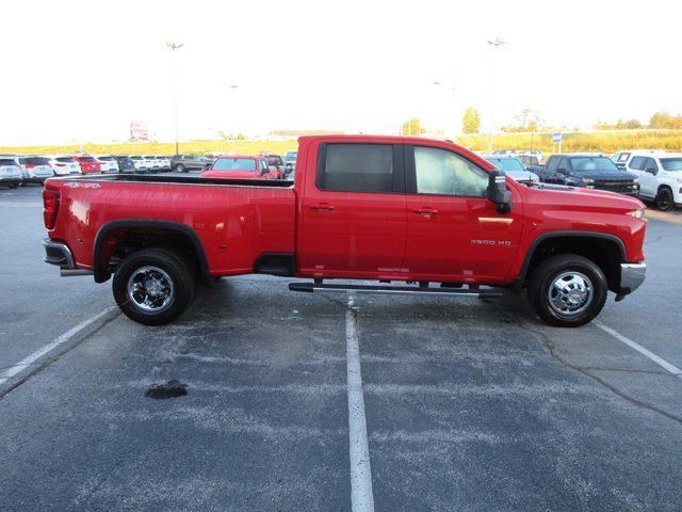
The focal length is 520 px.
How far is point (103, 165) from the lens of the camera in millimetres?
37531

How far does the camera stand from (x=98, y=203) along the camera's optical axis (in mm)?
5312

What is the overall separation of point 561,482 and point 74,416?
3.21m

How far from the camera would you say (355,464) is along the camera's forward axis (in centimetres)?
314

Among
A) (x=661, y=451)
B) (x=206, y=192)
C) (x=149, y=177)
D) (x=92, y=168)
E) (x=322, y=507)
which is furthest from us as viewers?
(x=92, y=168)

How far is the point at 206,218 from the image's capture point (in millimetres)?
5281

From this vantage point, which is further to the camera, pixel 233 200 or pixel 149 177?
pixel 149 177

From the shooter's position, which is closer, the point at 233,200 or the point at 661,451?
the point at 661,451

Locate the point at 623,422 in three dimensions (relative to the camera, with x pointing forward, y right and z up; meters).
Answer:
(3.70, 2.00, -1.18)

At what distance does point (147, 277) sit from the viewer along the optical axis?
5531mm

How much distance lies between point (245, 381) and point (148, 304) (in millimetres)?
1883

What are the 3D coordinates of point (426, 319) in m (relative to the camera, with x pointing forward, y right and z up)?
(5.93, 0.97, -0.72)

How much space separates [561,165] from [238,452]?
18004mm

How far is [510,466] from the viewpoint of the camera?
124 inches

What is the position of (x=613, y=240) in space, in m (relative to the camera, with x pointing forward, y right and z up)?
(5.44, 2.83, 0.16)

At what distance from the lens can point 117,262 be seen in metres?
5.81

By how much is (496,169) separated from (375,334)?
2.06 metres

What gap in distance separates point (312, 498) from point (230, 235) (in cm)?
309

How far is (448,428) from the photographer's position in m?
3.57

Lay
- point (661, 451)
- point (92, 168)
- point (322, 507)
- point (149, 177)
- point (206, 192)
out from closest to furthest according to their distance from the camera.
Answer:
point (322, 507), point (661, 451), point (206, 192), point (149, 177), point (92, 168)

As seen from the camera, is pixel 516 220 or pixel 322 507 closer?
pixel 322 507

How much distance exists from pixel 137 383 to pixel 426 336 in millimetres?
2764

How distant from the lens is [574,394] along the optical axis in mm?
4129
